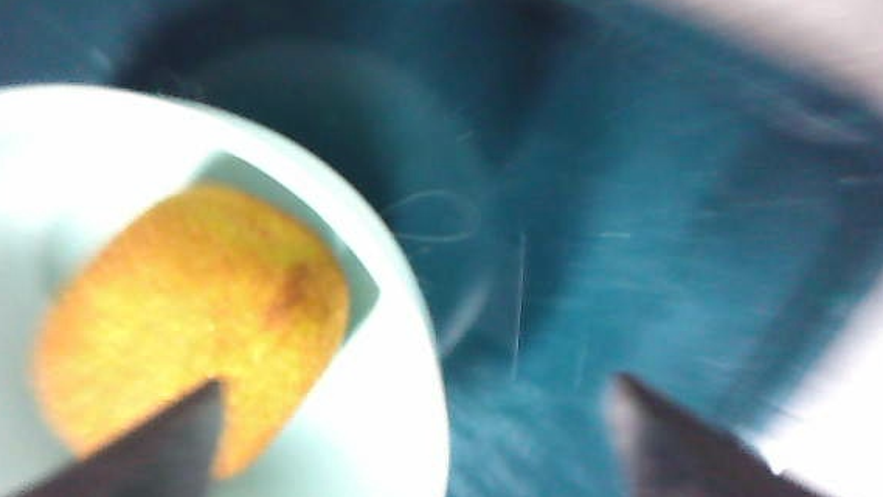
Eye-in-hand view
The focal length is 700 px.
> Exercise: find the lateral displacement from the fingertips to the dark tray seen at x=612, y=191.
right 1.7 inches
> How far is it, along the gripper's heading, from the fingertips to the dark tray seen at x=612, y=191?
2.1 inches
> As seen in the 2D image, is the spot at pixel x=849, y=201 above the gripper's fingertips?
yes
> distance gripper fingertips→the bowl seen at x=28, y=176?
3.6 inches
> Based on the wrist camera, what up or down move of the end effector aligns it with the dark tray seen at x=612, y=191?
up 0.8 inches
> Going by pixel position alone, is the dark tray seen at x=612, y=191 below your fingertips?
no
